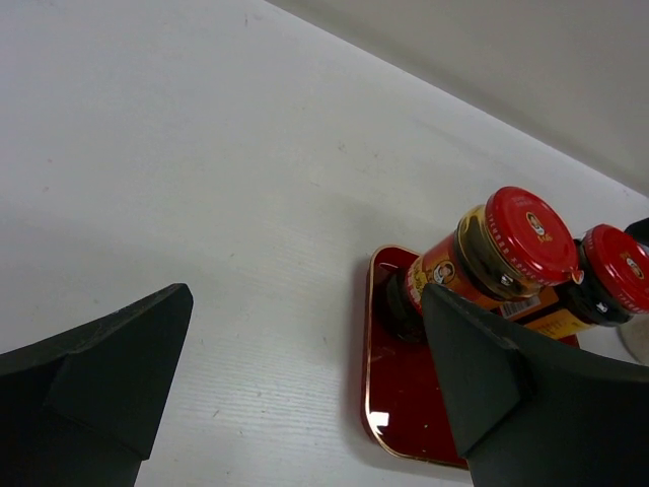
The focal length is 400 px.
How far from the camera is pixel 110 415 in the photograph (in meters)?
0.093

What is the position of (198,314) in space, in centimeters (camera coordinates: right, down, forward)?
(-7.9, 4.3, 26.2)

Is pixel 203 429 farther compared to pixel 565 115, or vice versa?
pixel 565 115

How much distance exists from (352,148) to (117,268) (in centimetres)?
26.2

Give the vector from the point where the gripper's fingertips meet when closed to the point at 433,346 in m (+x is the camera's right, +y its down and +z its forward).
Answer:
(0.045, 0.017, -0.013)

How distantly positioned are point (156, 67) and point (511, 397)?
38.4cm

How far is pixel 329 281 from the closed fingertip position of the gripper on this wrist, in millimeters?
173

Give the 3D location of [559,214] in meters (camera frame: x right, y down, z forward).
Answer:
(0.338, -0.048, 0.547)

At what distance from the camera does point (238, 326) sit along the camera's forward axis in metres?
0.270

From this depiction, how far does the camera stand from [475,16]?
1.670ft

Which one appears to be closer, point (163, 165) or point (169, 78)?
point (163, 165)

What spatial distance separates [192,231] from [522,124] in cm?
58.9

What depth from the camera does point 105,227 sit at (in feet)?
0.867

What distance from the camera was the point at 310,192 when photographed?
36.1 centimetres

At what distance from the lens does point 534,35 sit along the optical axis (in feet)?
1.709

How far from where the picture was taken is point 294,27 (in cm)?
48.7

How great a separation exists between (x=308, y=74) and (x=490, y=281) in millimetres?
328

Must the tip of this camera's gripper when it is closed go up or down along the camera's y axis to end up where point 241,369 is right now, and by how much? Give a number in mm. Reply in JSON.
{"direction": "down", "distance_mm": 62}

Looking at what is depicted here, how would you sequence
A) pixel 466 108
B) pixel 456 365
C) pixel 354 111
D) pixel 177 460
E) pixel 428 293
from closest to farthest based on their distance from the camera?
pixel 456 365, pixel 428 293, pixel 177 460, pixel 354 111, pixel 466 108

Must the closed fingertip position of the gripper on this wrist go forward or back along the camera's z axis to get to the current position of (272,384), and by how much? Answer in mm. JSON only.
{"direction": "forward", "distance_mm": 111}

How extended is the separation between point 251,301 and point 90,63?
0.796ft

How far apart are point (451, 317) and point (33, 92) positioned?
13.13 inches

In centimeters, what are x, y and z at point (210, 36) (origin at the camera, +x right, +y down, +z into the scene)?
(-11.1, -22.3, 41.0)

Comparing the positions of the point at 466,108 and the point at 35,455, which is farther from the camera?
the point at 466,108

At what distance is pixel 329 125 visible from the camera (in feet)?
1.380

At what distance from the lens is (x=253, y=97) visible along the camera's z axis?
0.390m

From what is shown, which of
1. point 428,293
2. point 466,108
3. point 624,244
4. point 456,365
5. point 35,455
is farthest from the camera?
point 466,108
